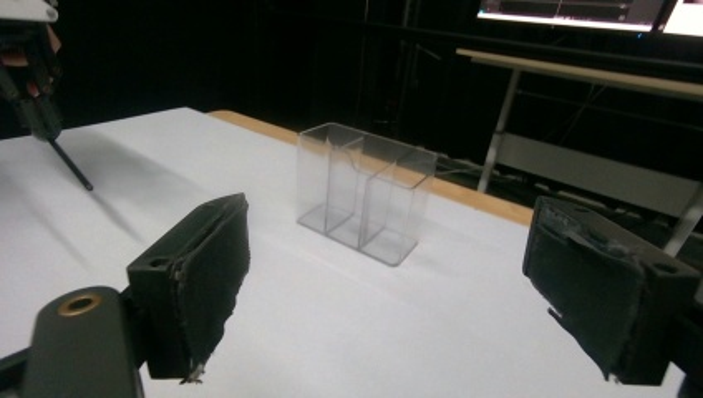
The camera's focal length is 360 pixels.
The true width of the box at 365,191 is 13.1 centimeters.
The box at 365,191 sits 32.4 centimeters from the camera.
